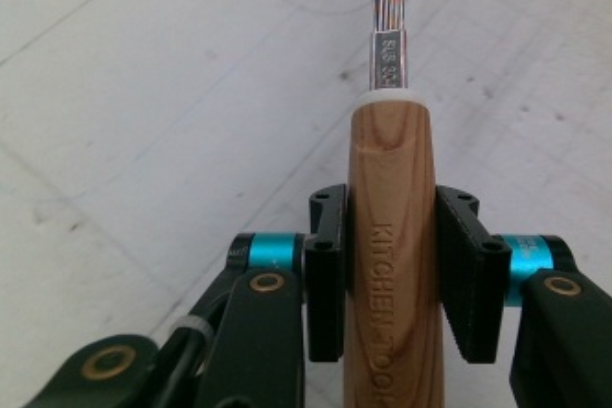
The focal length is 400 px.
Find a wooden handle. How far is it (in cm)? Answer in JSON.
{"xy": [392, 390], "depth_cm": 8.0}
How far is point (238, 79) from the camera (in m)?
0.16
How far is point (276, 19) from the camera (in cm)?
17.7
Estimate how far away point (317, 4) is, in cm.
18.0
